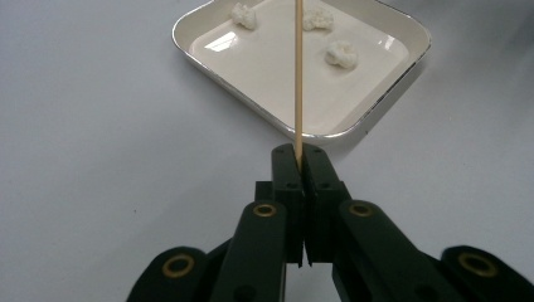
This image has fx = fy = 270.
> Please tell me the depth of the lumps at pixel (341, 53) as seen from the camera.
19.4 cm.
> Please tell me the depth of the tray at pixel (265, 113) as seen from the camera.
15.9 cm.
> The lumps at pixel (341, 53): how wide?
2.2 cm.
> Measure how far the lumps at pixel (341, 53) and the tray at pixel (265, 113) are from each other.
8.0 cm.
